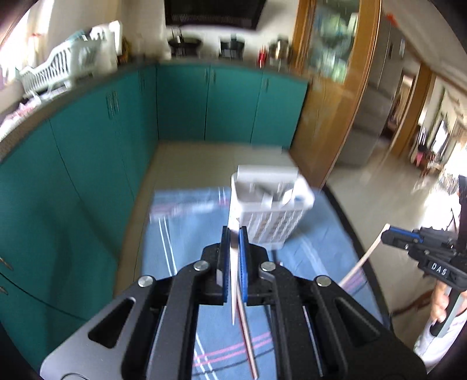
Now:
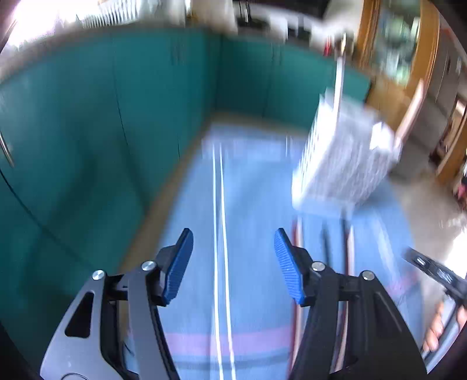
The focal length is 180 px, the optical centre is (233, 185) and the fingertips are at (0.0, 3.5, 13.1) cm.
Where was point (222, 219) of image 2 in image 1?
[174, 270]
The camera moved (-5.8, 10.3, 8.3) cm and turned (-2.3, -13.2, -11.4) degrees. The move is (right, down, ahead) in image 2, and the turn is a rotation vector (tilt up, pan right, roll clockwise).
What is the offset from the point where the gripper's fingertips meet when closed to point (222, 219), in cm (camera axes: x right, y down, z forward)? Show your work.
Same point in image 1: (174, 270)
Lens distortion: too large to triangulate
Depth ≈ 26.2 cm
Right of the camera = (x − centre x) × depth / focal length = (222 − 233) × 26.2 / 180 = -1.6 cm
Down from the camera = (y − centre y) × depth / focal length = (219 − 185) × 26.2 / 180 = 4.9 cm
From the fingertips = (right, down, depth) − fingertips = (-1.6, 4.9, 26.2) − (0.0, 3.5, 13.1) = (-1.6, 1.4, 13.1) cm
Between the fingers? no
